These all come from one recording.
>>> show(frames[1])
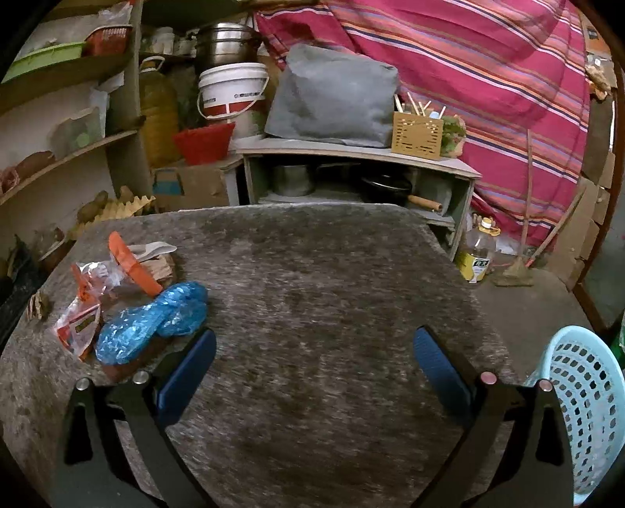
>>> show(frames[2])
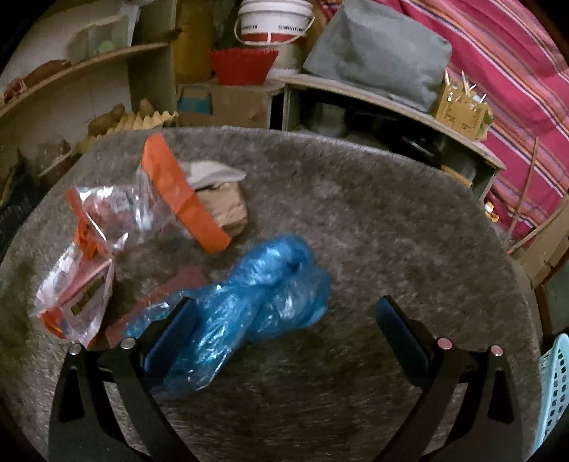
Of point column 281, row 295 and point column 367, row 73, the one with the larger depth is point column 367, row 73.
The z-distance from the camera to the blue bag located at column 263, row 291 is 11 centimetres.
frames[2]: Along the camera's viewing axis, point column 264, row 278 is 11 centimetres out.
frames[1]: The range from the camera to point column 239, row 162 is 72 centimetres.
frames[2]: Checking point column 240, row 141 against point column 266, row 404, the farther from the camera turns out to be point column 240, row 141.
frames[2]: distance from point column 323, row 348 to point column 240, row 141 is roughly 26 centimetres
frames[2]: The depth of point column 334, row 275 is 16 centimetres.
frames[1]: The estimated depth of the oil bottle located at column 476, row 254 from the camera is 88 centimetres.
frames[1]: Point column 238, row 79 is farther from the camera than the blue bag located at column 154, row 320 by 53 centimetres.
